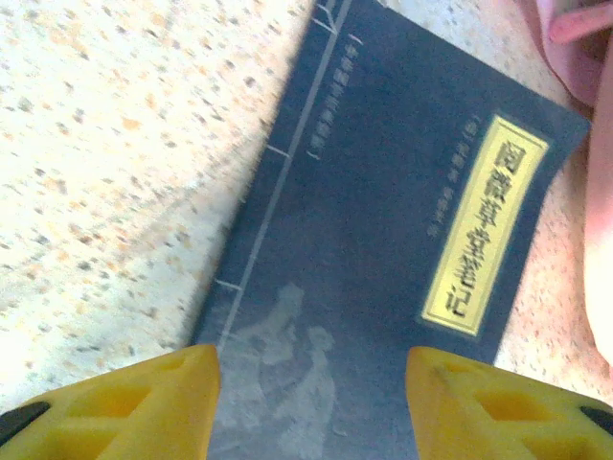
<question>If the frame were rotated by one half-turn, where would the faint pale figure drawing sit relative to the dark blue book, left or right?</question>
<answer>right</answer>
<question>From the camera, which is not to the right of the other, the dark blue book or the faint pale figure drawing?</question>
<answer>the faint pale figure drawing</answer>
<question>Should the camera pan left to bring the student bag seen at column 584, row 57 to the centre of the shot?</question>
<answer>no</answer>
